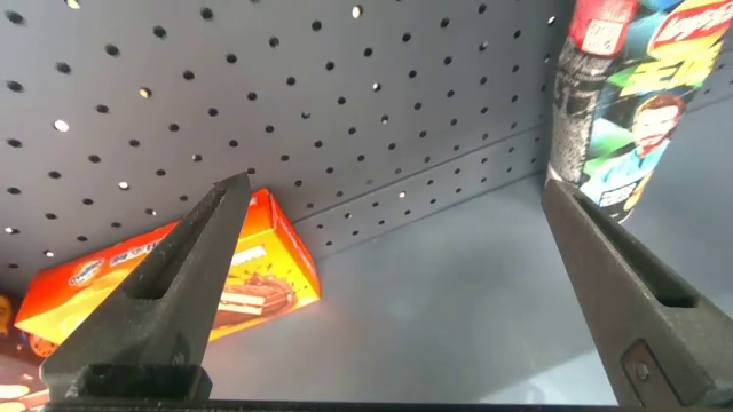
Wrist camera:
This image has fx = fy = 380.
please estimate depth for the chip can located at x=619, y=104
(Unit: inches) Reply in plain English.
The camera is separated from the chip can located at x=619, y=104 by 8.9 in.
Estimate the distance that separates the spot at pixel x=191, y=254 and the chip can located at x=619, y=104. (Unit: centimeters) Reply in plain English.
The spot at pixel x=191, y=254 and the chip can located at x=619, y=104 are 24.9 cm apart.
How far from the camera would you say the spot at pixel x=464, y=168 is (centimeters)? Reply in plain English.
The spot at pixel x=464, y=168 has a depth from the camera of 32.0 cm.
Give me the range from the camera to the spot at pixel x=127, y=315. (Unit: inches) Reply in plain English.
From the viewpoint of this photo, the spot at pixel x=127, y=315 is 2.9 in away.
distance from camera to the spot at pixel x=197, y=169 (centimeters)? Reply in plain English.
From the lens, the spot at pixel x=197, y=169 is about 24.7 cm away.
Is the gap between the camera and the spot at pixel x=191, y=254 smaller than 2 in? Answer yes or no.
no
